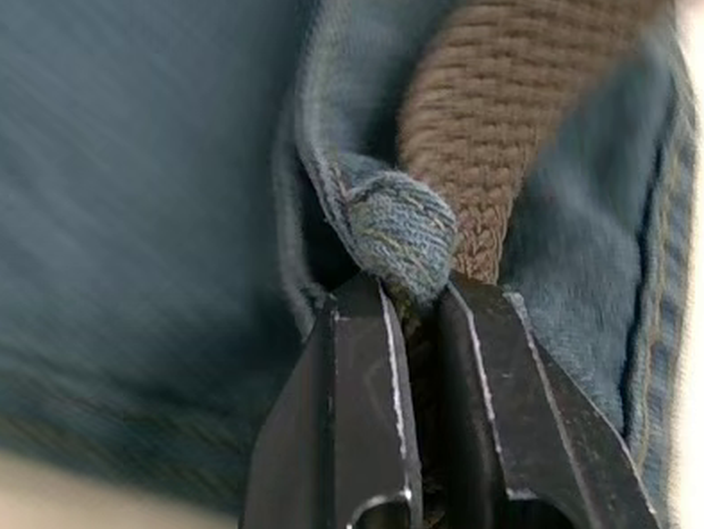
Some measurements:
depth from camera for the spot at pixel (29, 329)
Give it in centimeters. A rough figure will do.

The camera is 11 cm from the spot at pixel (29, 329).

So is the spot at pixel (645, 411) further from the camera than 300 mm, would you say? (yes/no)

No.

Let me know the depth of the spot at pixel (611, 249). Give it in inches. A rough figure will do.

5 in or so.

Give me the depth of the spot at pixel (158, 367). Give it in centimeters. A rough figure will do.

11 cm from the camera.

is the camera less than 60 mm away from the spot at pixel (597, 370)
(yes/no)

No.

